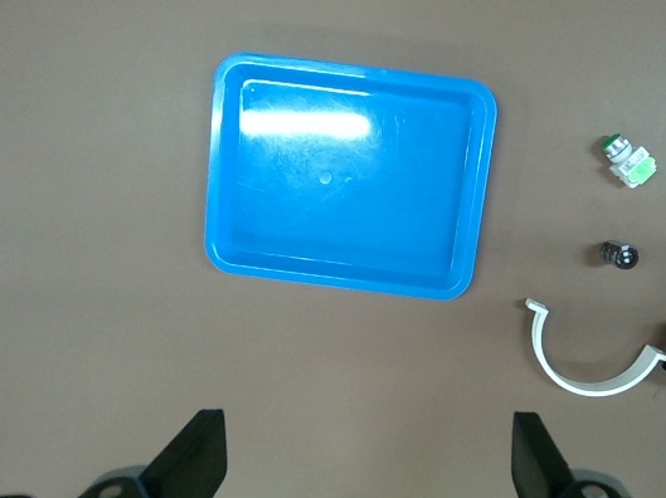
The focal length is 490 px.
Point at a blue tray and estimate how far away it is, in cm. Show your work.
Pixel: (349, 169)
Opposite edges: (210, 159), (483, 193)
Apparent size = sqrt((483 - 210)**2 + (193 - 159)**2) = 275 px
True size ~ 33.1 cm
Depth = focal length * true size / apparent size = 490 * 33.1 / 275 = 59.0 cm
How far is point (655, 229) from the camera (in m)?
0.611
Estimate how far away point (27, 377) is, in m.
0.664
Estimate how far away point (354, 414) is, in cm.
66.3
